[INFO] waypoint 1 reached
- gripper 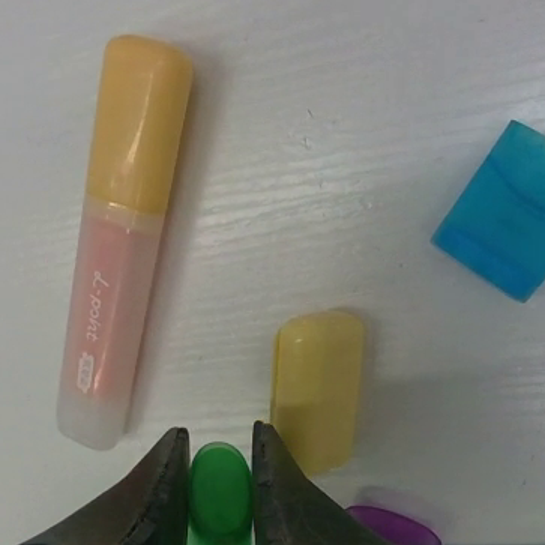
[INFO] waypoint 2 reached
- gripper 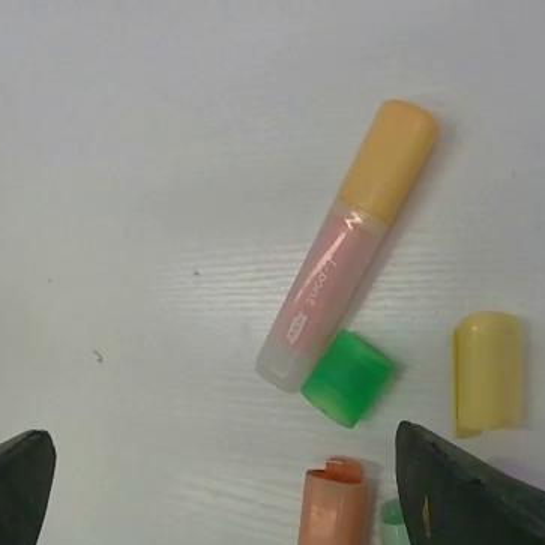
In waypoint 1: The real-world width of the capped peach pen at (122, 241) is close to 2 cm.
